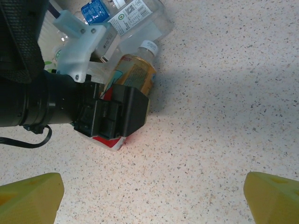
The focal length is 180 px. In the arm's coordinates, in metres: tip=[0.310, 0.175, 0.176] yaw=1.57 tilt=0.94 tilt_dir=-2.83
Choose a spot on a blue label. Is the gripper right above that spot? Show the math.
Blue label: at (95, 9)
Going straight down, the gripper lands at: (202, 189)
Gap right in the image ≈ -0.161 m
Gap up in the image ≈ 0.336 m
Image right, in the arm's axes = (cos(yaw), sin(yaw)) = (cos(1.57), sin(1.57)) = (0.001, 1.000)
Image up, in the arm's axes = (-sin(yaw), cos(yaw)) = (-1.000, 0.001)
Move = gap right × image right + gap up × image up = -0.161 × (0.001, 1.000) + 0.336 × (-1.000, 0.001) = (-0.336, -0.161) m
New position = tip + move = (0.310, 0.175) + (-0.336, -0.161) = (-0.026, 0.014) m
Distance to move = √((-0.336)² + (-0.161)²) = 0.373 m
Lined up (within 0.02 m)? 0.373 ≥ 0.02, so no
